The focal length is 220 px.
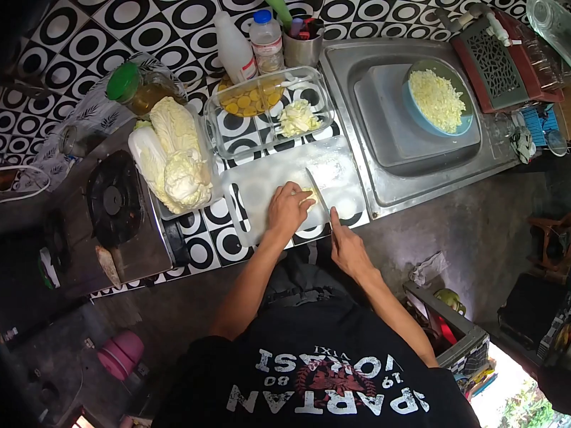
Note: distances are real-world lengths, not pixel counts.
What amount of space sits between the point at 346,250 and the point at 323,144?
10.30 inches

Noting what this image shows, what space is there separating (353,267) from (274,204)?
0.209 metres

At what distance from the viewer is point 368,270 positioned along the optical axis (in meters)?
0.408

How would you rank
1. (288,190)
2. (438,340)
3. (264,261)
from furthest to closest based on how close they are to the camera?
(438,340), (288,190), (264,261)

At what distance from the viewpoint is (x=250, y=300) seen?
371 millimetres

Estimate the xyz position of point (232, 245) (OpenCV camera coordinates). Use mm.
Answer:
(-136, 80, 548)

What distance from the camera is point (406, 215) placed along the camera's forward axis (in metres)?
1.318

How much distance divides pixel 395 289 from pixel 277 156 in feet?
4.410

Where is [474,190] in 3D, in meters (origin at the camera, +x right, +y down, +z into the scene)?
(1.461, -0.187, 1.231)

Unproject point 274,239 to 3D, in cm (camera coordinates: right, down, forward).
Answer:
(-2.3, 5.1, 43.6)

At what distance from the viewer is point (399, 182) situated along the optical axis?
50.7 centimetres

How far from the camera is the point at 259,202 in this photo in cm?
52.8

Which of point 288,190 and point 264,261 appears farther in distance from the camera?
point 288,190

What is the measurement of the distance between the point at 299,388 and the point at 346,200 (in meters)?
0.422

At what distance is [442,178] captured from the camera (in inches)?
19.44

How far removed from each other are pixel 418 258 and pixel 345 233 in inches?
48.58

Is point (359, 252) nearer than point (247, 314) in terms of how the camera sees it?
No

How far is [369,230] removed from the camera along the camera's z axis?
4.430 ft

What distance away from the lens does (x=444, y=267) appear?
4.347ft

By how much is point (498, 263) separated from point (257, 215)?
2066 millimetres

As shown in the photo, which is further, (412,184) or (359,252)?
(412,184)

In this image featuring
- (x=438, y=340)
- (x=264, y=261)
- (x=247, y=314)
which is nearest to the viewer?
(x=247, y=314)

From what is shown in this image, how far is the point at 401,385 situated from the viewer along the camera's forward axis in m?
0.189
